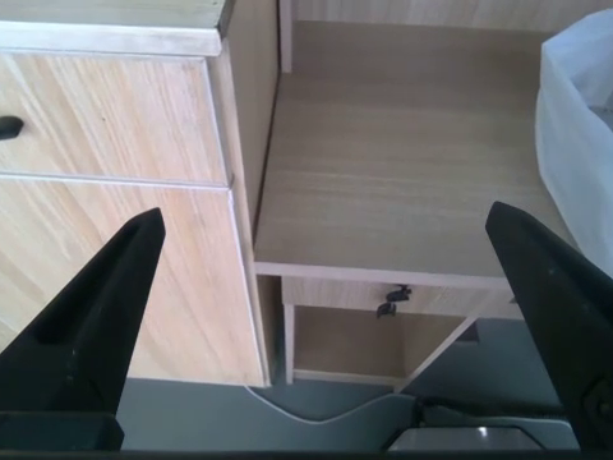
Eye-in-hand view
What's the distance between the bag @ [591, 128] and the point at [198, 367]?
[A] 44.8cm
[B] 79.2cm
B

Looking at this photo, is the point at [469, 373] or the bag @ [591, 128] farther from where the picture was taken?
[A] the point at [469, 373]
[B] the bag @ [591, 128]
A

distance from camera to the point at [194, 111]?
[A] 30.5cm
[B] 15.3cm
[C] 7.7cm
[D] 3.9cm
A

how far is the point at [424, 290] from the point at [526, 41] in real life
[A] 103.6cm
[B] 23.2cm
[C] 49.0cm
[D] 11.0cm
C

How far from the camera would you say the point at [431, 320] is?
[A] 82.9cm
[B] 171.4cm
A

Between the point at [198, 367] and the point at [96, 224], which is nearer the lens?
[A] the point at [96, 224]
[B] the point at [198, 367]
A

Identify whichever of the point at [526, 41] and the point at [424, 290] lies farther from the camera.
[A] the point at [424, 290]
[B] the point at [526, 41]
B

